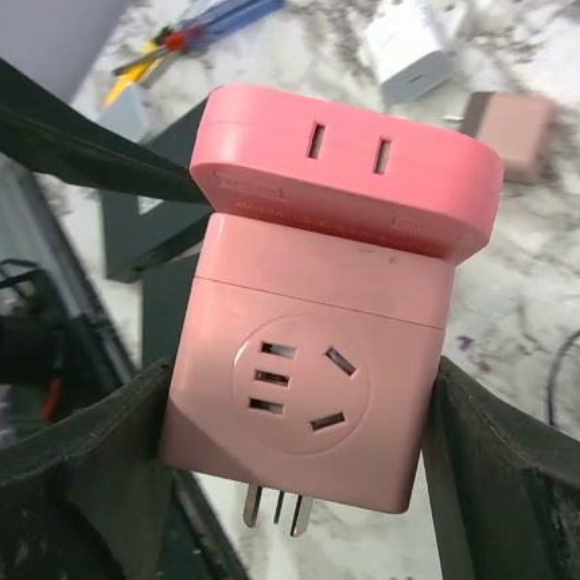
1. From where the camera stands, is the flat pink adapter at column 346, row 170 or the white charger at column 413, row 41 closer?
flat pink adapter
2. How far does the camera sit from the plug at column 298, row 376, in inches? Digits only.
4.6
